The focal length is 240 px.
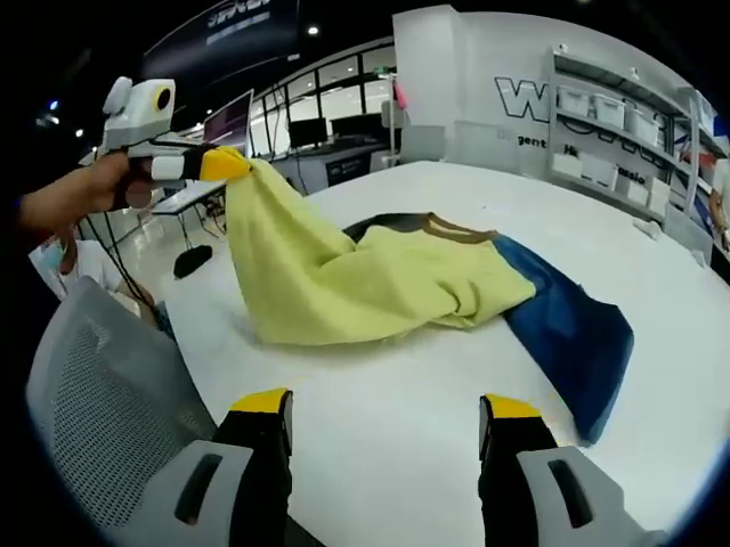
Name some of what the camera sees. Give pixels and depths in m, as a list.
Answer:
- garment (376, 285): 0.216 m
- white table (376, 445): 0.144 m

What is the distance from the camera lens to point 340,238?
231mm

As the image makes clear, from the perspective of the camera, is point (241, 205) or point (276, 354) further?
point (276, 354)

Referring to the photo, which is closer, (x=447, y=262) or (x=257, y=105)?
(x=447, y=262)

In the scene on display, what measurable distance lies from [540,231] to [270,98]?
6.247 metres

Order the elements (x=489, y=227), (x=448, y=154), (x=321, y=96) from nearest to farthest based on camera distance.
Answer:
(x=489, y=227) → (x=448, y=154) → (x=321, y=96)

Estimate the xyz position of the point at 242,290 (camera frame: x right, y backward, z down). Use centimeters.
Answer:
(-12.8, -20.1, 0.4)

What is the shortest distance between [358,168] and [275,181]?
2.347 meters

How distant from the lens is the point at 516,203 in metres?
0.531

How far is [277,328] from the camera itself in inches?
8.28

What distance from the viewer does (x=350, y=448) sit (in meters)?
0.142

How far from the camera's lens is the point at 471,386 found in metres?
0.175

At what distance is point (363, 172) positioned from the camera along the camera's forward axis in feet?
7.606

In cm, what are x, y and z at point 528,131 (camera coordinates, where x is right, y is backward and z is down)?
(155.7, -176.8, -160.3)

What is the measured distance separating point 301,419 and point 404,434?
0.080m

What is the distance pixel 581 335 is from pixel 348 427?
236 millimetres

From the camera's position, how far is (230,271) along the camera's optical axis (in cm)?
35.5

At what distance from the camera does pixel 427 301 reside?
21.8 cm
